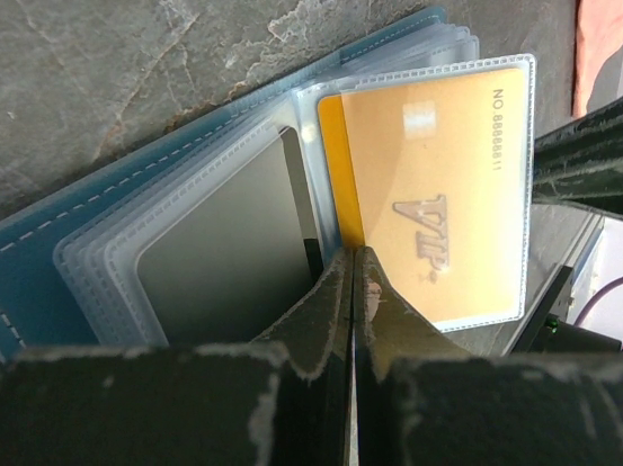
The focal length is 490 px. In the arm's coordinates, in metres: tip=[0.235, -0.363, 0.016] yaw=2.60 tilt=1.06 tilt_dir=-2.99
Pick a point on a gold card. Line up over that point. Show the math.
Gold card: pixel (426, 139)
Where the gripper would land: (332, 252)
Gap right in the picture ~ 0.006 m
Gap up in the picture ~ 0.038 m
Picture right, in the arm's axes = (cos(yaw), sin(yaw)) = (cos(2.60), sin(2.60)) = (-0.857, 0.516)
Picture up, in the arm's axes = (-sin(yaw), cos(yaw)) = (-0.516, -0.857)
Move = gap right * picture right + gap up * picture up = 0.006 * (-0.857, 0.516) + 0.038 * (-0.516, -0.857) = (-0.025, -0.029) m
Goal = tip + move = (0.235, -0.363) + (-0.025, -0.029) = (0.210, -0.392) m
Distance to move = sqrt((-0.025)**2 + (-0.029)**2) = 0.038 m
Already lined up (within 0.02 m)? 0.038 >= 0.02, so no
